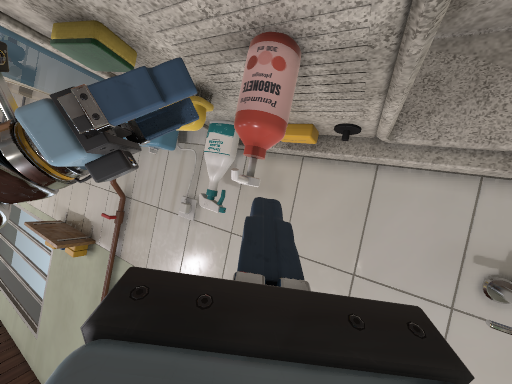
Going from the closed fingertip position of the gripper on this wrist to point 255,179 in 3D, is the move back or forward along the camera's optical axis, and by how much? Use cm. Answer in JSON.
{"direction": "forward", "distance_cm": 9.2}

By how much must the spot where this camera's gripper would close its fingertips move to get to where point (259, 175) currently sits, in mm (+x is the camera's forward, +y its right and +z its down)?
(529, 6, -73)

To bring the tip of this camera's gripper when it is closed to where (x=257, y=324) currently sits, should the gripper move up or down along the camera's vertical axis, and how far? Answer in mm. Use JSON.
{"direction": "down", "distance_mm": 17}

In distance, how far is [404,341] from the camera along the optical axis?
0.05 metres

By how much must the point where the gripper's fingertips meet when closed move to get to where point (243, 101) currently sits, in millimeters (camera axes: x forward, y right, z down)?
(78, -20, -121)

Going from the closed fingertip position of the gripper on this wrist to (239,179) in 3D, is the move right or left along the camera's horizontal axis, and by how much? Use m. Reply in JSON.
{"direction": "left", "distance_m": 0.024}

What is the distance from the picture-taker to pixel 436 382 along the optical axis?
47mm

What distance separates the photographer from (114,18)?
0.835ft

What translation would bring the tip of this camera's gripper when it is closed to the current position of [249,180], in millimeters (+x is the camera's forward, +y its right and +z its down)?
(90, -14, -31)

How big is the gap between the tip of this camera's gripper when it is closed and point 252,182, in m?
0.10

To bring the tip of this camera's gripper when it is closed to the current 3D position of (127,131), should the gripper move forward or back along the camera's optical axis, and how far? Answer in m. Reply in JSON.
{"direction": "forward", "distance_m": 0.086}

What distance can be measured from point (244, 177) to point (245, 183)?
13 mm

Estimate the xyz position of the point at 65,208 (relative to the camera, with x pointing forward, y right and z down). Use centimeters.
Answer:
(127.9, -121.1, 10.5)

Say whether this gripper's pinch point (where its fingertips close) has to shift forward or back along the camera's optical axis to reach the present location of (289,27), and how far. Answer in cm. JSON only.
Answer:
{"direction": "forward", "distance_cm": 5.9}

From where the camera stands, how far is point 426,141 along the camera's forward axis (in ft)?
1.41

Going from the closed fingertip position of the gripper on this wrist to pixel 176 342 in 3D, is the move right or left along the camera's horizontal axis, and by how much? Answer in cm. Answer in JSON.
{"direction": "left", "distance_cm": 2.4}

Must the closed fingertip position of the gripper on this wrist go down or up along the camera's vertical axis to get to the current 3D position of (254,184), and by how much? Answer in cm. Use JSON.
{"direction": "up", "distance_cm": 2.6}

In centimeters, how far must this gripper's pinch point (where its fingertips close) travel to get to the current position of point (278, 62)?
17.4

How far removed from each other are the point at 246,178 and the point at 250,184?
0.01 meters

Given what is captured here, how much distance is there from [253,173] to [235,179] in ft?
0.17
